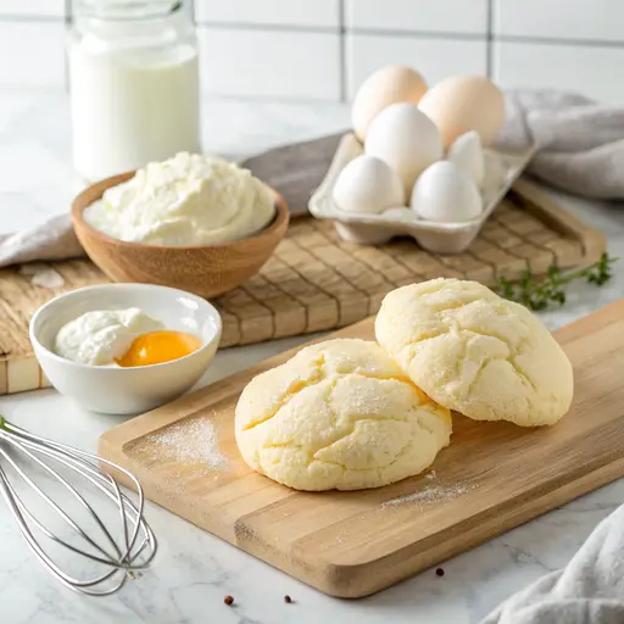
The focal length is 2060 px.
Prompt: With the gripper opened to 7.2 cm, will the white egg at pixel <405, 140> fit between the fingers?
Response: yes

